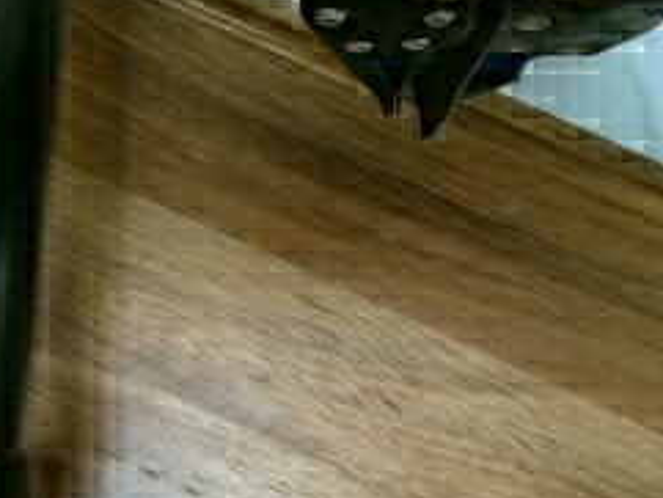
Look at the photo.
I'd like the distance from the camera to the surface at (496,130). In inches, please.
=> Close to 9.2 in.
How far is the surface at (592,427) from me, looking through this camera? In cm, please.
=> The camera is 22.1 cm from the surface at (592,427).
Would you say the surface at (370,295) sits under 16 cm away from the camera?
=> No
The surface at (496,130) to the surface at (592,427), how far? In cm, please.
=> Around 8.1 cm.
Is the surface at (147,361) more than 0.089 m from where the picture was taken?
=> Yes
